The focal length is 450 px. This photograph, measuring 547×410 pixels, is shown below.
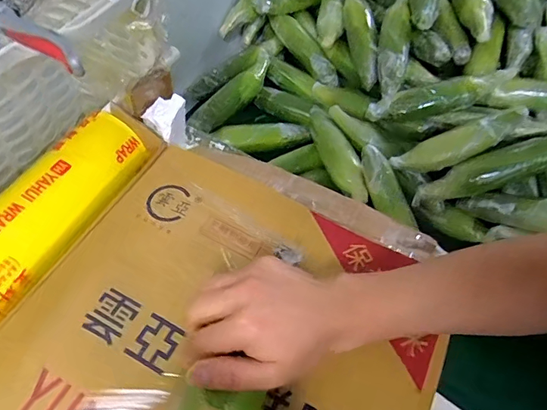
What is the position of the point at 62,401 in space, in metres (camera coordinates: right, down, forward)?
(-0.156, 0.145, 0.328)

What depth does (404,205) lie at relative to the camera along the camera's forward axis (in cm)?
71.8

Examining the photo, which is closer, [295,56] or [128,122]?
[128,122]

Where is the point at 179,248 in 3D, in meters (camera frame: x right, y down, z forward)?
(-0.086, 0.040, 0.408)

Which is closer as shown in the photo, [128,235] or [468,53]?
[128,235]

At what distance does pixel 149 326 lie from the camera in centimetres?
36.6

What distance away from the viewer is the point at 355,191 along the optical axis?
73.2 centimetres

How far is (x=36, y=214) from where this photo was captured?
42.3 centimetres

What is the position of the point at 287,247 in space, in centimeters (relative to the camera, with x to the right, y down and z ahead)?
(1.3, 4.0, 42.0)

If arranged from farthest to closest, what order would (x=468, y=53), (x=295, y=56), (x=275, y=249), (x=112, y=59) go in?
(x=295, y=56) → (x=468, y=53) → (x=112, y=59) → (x=275, y=249)

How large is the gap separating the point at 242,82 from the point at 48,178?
512mm

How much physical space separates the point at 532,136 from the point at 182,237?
2.041ft

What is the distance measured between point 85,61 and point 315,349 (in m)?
0.389

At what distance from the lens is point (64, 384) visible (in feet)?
1.099

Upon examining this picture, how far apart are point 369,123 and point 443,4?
24.5 cm

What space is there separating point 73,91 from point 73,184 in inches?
6.16

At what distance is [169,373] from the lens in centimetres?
34.8

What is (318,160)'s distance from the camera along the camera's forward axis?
31.38 inches

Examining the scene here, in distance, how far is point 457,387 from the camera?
0.584 meters

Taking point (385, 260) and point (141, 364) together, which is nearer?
point (141, 364)

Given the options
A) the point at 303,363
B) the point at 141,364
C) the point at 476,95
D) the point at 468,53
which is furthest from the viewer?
the point at 468,53

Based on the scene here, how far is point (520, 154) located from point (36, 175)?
680 mm

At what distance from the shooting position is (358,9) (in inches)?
33.04
